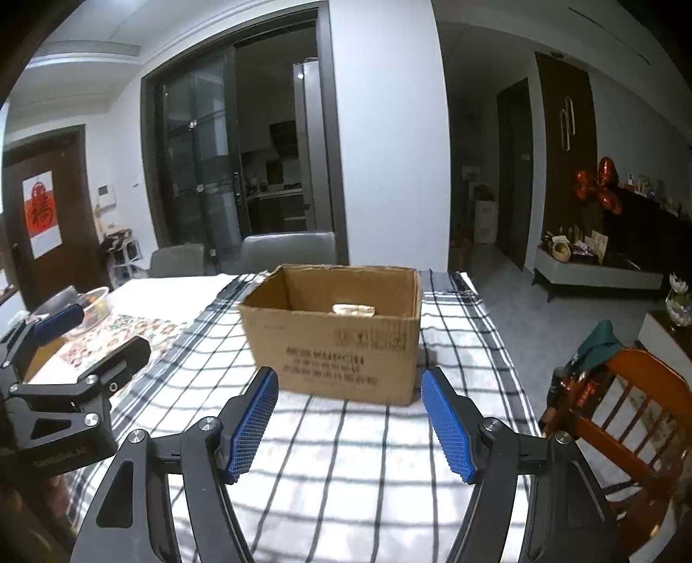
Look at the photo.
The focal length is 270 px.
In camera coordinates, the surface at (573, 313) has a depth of 167 cm.
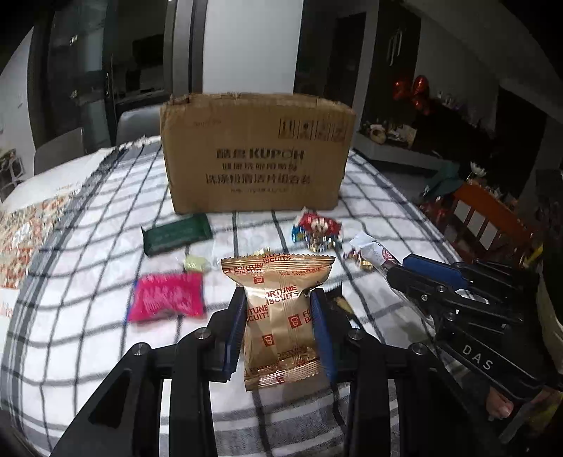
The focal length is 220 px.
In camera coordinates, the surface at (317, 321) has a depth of 9 cm.
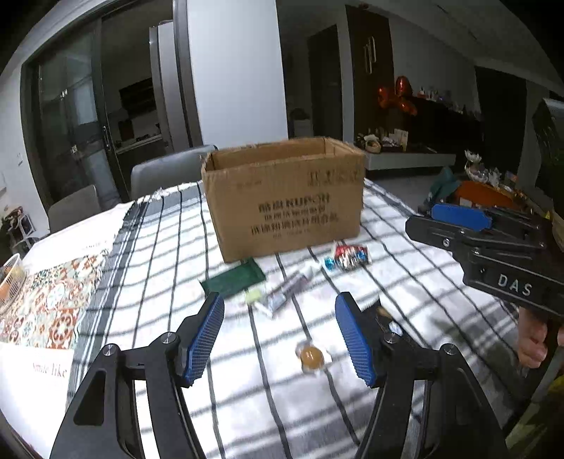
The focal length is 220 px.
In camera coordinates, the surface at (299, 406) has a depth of 17 cm.
